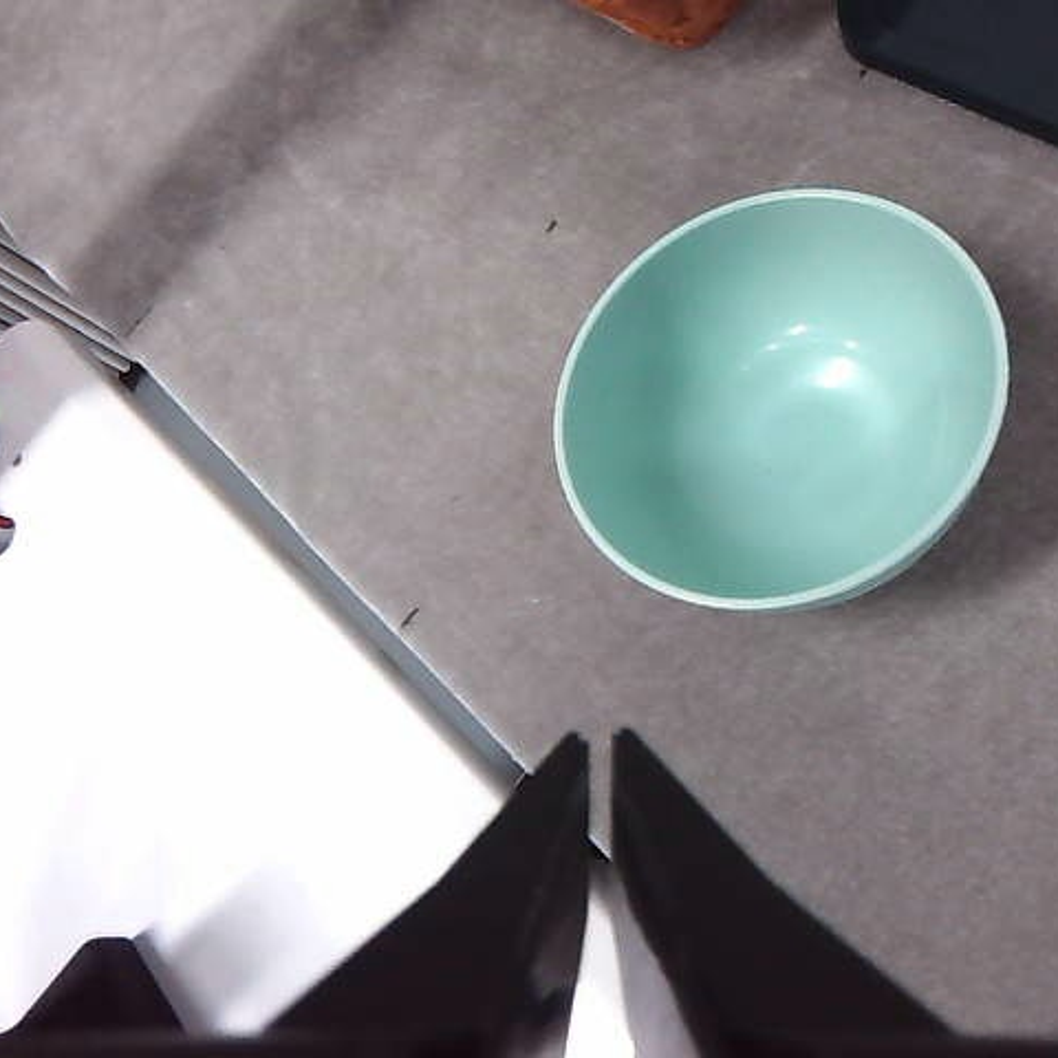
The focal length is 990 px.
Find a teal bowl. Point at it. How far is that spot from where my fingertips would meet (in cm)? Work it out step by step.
Where the fingertips would meet: pixel (603, 764), depth ~ 12.3 cm
Teal bowl: pixel (781, 397), depth ~ 31.2 cm
Ahead = object depth - fingertip depth = 31.2 - 12.3 = 18.9 cm
Right of the fingertips ~ 5.8 cm
Down from the fingertips ~ -7.0 cm
Straight-line distance = sqrt(ahead**2 + right**2 + down**2) = sqrt(18.9**2 + 5.8**2 + (-7.0)**2) = 21.0 cm
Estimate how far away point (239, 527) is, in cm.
39.5
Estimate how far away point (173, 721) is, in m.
0.38
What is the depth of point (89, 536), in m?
0.43
